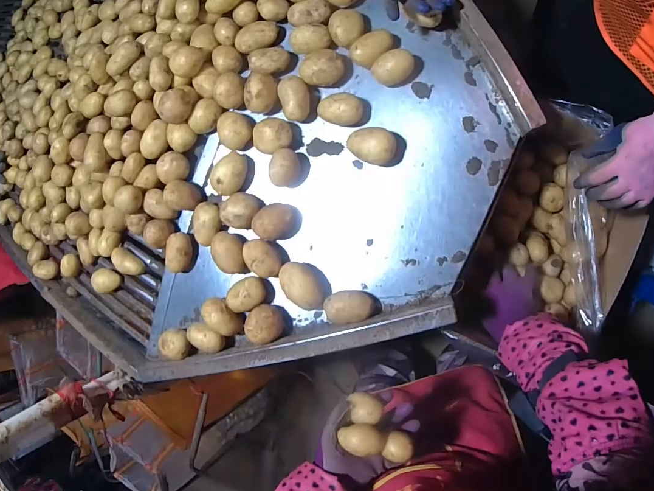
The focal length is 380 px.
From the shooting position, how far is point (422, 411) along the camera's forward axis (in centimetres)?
61.5

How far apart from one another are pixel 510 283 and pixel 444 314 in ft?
0.67

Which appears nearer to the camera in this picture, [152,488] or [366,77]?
[366,77]

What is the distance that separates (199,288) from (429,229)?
0.37 metres

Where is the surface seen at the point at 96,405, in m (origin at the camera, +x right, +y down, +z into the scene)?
(-0.409, 0.268, 0.515)

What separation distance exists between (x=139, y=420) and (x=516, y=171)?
1.19 metres

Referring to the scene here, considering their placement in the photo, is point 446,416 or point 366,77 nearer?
point 366,77

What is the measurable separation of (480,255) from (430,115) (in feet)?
0.91

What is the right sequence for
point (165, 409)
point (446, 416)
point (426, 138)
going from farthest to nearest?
point (165, 409)
point (446, 416)
point (426, 138)

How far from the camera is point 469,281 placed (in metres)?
0.62

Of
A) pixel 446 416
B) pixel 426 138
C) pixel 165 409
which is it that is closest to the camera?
pixel 426 138

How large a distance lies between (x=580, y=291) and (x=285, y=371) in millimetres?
1094

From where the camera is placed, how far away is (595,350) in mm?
782

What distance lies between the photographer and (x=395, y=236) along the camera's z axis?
504 millimetres

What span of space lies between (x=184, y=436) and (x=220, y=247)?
52.4cm

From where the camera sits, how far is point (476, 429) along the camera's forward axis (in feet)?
1.81

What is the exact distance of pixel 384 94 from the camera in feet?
1.61

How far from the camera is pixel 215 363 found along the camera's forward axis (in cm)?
53.6

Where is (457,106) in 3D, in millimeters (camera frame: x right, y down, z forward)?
(171, -189, 458)

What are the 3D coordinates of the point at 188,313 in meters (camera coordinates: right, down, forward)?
(-0.237, 0.113, 0.597)

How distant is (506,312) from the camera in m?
0.55

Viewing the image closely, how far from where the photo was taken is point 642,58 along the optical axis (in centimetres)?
32.8
